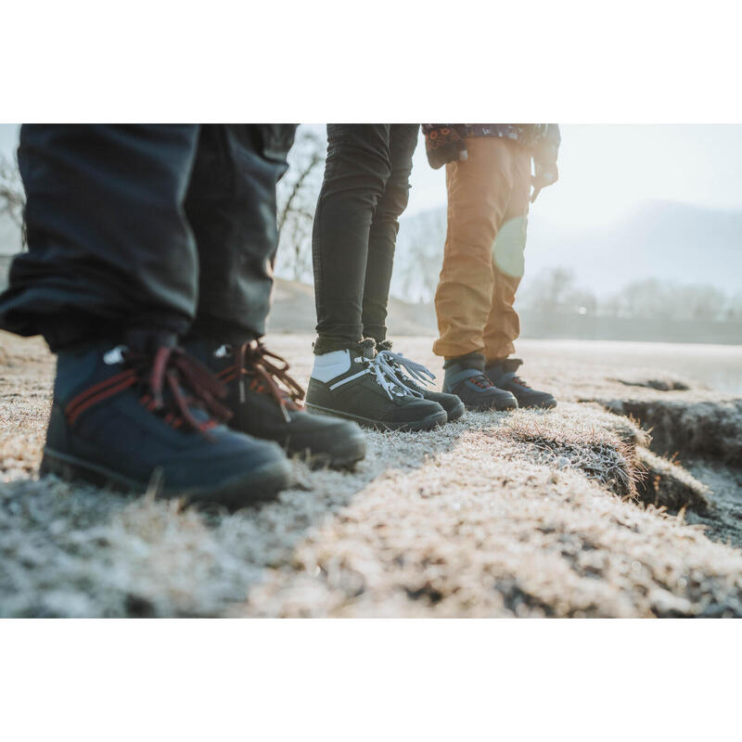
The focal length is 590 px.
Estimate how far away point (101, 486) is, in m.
0.573
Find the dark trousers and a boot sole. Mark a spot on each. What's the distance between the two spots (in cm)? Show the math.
Dark trousers: pixel (358, 229), depth ≈ 98.4 cm
Boot sole: pixel (219, 494), depth ≈ 53.9 cm
Offset across the image ≈ 37.0 cm
Depth offset = 98.4 − 53.9 = 44.5 cm
Total distance = √(offset across the image² + depth offset²) = √(37.0² + 44.5²) = 57.9 cm
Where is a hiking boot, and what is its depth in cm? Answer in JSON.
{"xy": [154, 426], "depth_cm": 55.5}
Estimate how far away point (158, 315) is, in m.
0.577
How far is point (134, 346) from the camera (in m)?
0.574
